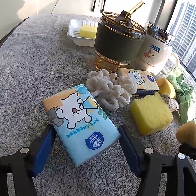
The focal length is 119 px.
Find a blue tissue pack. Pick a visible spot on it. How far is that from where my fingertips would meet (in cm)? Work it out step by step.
Where the fingertips would meet: pixel (85, 127), depth ~ 13.1 cm
Blue tissue pack: pixel (81, 122), depth ~ 10.6 cm
Forward = object depth - fingertip depth = 10.6 - 13.1 = -2.5 cm
Right of the fingertips ~ -0.4 cm
Down from the fingertips ~ -1.2 cm
Straight-line distance = sqrt(forward**2 + right**2 + down**2) = sqrt((-2.5)**2 + (-0.4)**2 + (-1.2)**2) = 2.8 cm
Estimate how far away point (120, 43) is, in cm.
17.0
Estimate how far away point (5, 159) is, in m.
0.062
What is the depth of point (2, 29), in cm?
58.1
